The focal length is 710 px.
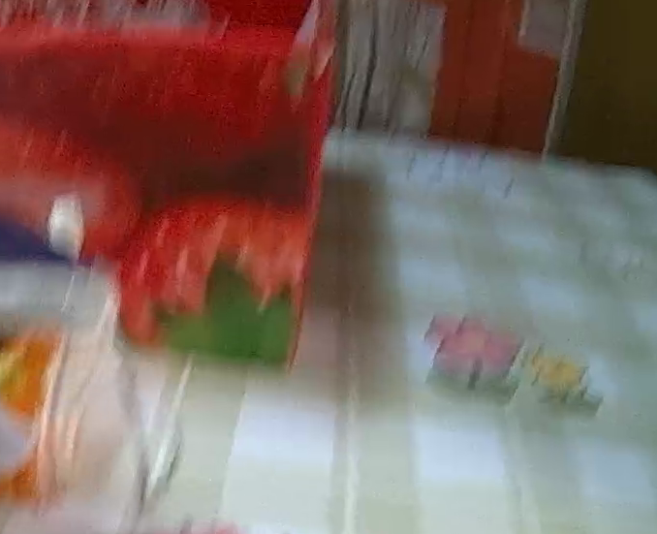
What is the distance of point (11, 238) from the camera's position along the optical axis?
0.16 metres

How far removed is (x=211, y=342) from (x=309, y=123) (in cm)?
10.2

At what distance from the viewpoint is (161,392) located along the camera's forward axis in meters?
0.27

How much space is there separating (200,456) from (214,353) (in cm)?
5.4

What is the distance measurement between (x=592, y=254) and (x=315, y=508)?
0.930ft

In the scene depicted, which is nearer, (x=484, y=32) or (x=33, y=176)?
(x=33, y=176)

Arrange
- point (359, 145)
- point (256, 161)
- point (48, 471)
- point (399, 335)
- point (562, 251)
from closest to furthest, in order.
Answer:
1. point (48, 471)
2. point (256, 161)
3. point (399, 335)
4. point (562, 251)
5. point (359, 145)

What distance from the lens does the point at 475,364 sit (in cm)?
31.9

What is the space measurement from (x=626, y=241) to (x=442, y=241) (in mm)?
148

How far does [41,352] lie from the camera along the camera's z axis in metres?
0.21

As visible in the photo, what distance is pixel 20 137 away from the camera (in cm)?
24.4

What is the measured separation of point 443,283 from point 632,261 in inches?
6.07

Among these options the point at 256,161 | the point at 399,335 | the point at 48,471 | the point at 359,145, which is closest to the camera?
the point at 48,471

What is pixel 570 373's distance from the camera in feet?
1.06

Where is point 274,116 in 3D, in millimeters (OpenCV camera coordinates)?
(-16, -50, 238)

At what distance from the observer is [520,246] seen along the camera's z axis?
42.9cm

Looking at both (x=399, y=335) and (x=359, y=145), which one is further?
(x=359, y=145)

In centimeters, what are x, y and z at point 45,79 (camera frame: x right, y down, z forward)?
(-9.3, -6.8, 23.2)

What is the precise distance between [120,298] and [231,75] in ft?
0.34

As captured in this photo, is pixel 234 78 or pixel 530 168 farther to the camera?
pixel 530 168

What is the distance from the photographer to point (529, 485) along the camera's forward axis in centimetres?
25.9

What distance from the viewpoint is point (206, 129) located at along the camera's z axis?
0.792 ft

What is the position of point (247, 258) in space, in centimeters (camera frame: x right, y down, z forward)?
(-3.0, -0.3, 26.8)
